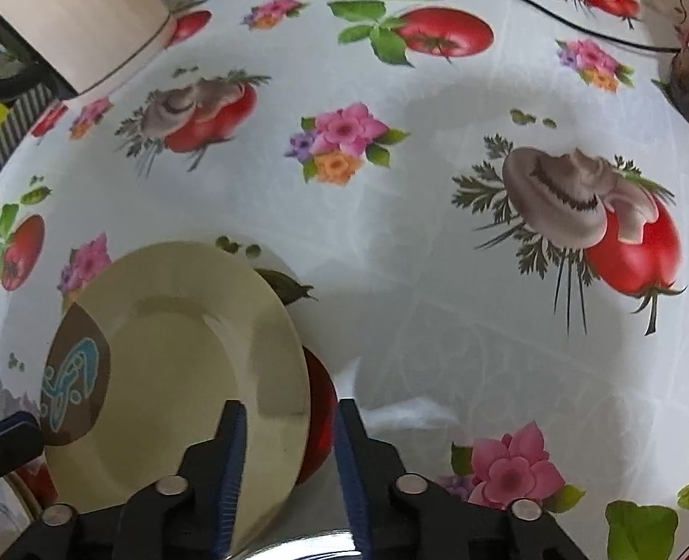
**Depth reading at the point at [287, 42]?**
Somewhere near 23.4 centimeters.

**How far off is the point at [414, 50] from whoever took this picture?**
Around 20.6 centimeters.

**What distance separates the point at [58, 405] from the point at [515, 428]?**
21.2 centimeters or so.

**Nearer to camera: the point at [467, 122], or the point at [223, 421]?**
The point at [223, 421], by the look of it.

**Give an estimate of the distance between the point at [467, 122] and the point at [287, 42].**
~14.4 centimeters

